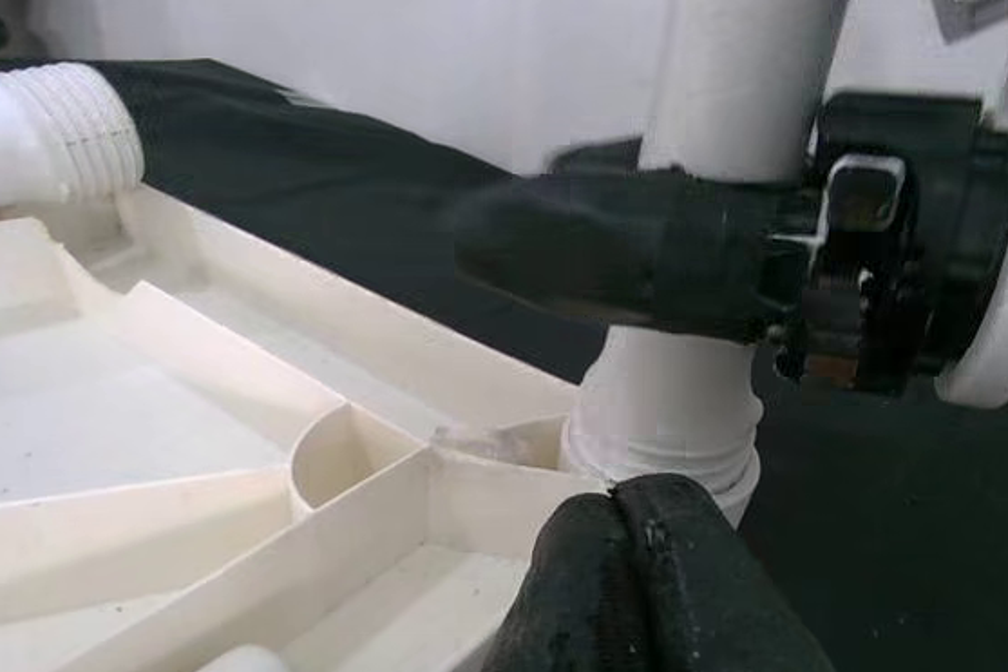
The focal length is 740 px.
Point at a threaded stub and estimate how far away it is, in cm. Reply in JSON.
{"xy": [64, 127], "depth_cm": 27.7}
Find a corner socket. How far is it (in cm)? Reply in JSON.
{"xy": [665, 426], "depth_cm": 17.9}
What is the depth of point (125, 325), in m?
0.259
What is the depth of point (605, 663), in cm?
6.3
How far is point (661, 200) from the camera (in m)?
0.128
